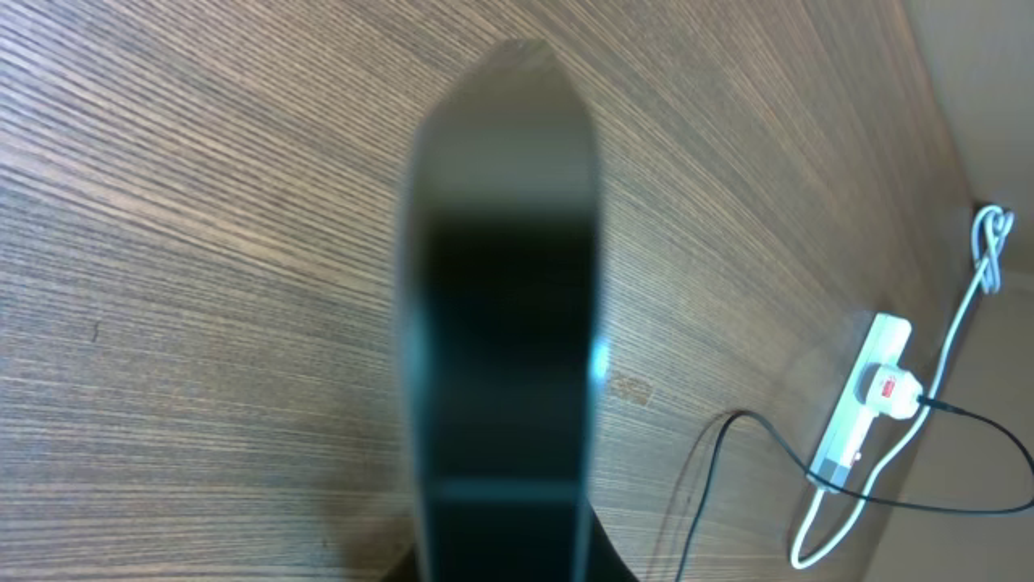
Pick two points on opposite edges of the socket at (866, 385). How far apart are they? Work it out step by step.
Real size ≈ 19.5 cm
Endpoints: (826, 479), (896, 317)
Apparent size = √((896 − 826)² + (479 − 317)²) = 176 px
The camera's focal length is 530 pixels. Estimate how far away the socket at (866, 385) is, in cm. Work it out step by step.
Distance = focal length × real size ÷ apparent size = 530 × 19.5 ÷ 176 = 58.7 cm
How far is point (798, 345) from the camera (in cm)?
47.9
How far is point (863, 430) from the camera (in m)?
0.57
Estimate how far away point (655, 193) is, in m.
0.31
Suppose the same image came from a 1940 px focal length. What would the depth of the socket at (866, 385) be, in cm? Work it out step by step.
Distance = focal length × real size ÷ apparent size = 1940 × 19.5 ÷ 176 = 214.9 cm
